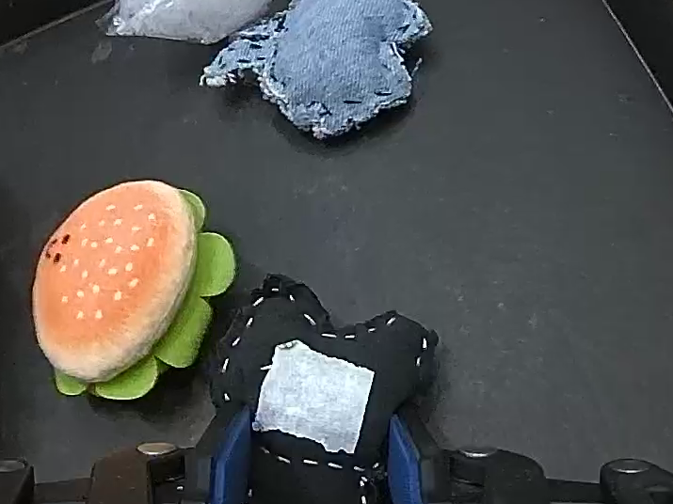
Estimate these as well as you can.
1. Is the plush hamburger narrow enough for the robot's fingers, which open to 25 mm?
(A) No
(B) Yes
A
2. From the camera's view, to reach the plush hamburger, which way must the grey fuzzy cloth near (329, 60) travel horizontally?
(A) left
(B) right
A
3. Judging by the photo, is the grey fuzzy cloth near (329, 60) more to the left or more to the right than the black tray near (612, 306)?
(A) left
(B) right
A
4. Determine whether the plush hamburger is down or up from the grey fuzzy cloth near (329, 60) in the image.
(A) down
(B) up
A
